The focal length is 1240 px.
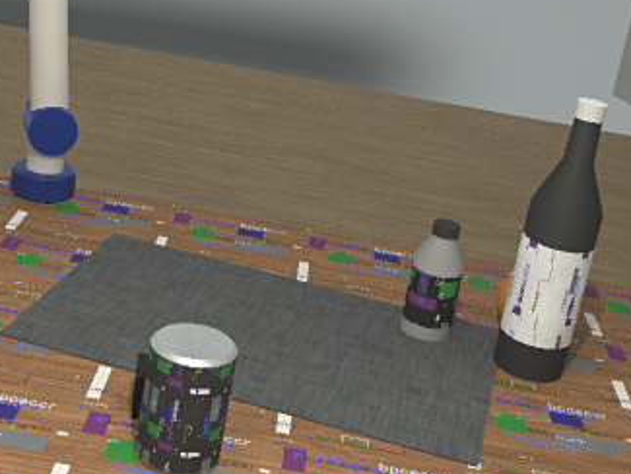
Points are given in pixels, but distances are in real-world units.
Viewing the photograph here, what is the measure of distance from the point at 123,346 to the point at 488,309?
1.571 feet

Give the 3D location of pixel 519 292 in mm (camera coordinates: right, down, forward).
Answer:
(215, 58, 1324)

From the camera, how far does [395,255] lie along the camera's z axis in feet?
5.32

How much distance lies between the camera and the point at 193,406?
40.43 inches

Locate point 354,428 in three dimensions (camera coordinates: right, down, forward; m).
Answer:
(0.036, 0.179, 1.179)

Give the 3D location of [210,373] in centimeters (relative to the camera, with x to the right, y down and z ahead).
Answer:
(-8.6, 11.2, 102.0)

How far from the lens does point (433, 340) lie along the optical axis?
4.562ft

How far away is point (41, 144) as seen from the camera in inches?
60.78

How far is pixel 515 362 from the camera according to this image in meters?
1.34

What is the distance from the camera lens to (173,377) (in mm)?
1019

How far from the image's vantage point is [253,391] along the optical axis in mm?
1209

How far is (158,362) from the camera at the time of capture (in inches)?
40.32

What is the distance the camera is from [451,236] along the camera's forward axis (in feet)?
4.46
